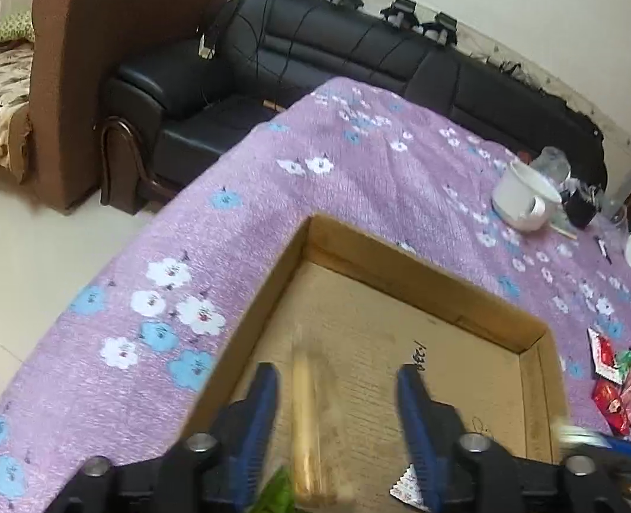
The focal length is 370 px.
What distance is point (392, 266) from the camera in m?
0.237

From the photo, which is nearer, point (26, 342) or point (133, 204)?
point (26, 342)

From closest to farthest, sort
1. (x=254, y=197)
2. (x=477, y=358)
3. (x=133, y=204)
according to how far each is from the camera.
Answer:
(x=477, y=358)
(x=254, y=197)
(x=133, y=204)

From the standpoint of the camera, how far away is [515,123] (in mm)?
1276

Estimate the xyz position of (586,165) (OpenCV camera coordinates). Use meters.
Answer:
(1.202, -0.432, 1.268)

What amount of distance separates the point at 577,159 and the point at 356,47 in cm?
107.0

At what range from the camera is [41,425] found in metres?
0.115

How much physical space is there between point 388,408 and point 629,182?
2.125m

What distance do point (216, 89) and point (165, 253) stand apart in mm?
1190

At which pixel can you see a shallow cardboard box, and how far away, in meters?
(537,346), 0.231 meters

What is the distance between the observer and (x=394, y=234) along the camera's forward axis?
0.999ft

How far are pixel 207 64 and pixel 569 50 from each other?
1.560 m

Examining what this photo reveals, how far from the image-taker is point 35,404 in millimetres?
120

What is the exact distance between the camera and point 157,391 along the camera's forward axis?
14.8 centimetres

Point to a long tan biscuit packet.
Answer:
(312, 429)

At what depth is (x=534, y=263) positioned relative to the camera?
14.14 inches

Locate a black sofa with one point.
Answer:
(312,61)

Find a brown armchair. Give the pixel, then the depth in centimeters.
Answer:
[100, 70], 91.1 centimeters

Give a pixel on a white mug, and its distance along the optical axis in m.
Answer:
[522,201], 0.375 m

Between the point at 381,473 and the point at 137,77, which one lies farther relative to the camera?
the point at 137,77

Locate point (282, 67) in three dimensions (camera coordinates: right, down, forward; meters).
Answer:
(-0.134, -0.735, 1.281)

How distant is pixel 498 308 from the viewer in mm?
231
